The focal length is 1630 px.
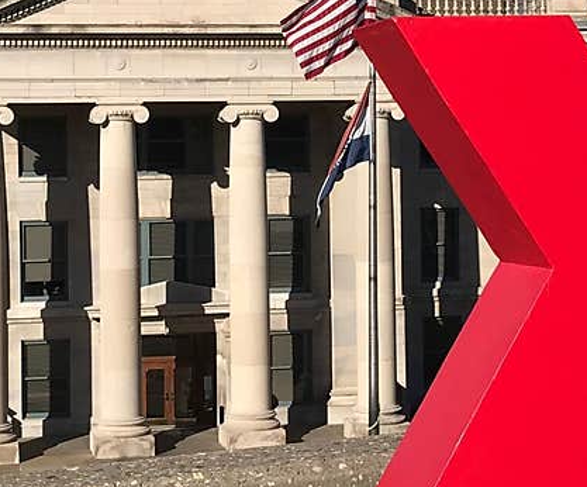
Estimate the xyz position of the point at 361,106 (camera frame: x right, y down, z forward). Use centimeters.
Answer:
(145, -294, 3483)

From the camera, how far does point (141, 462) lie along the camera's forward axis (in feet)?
44.2

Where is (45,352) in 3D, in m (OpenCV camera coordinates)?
(-6.69, 2.94, 44.01)

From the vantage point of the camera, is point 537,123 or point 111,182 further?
point 111,182

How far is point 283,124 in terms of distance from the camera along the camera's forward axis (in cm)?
4536

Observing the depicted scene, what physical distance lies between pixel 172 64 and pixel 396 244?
28.1ft

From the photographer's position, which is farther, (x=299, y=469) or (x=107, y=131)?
(x=107, y=131)

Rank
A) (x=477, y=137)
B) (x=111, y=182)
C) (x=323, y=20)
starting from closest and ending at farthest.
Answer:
(x=477, y=137)
(x=323, y=20)
(x=111, y=182)

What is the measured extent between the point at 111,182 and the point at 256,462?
27493 mm

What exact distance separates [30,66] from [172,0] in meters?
3.93

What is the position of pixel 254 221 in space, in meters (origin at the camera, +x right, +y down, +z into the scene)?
(-0.99, -0.55, 41.09)

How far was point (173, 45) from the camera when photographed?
40.9 meters

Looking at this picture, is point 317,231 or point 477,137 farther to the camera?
point 317,231

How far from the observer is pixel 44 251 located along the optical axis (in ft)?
144

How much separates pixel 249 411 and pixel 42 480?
1127 inches

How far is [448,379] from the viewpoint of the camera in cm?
1311

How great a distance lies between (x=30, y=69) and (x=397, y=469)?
96.2 ft

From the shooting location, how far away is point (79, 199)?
4422 cm

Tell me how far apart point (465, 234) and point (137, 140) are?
10581 millimetres

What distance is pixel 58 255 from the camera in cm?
4415

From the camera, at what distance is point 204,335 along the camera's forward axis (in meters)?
44.7

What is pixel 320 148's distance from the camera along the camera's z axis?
45.3m

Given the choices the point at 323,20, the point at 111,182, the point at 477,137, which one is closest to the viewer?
the point at 477,137
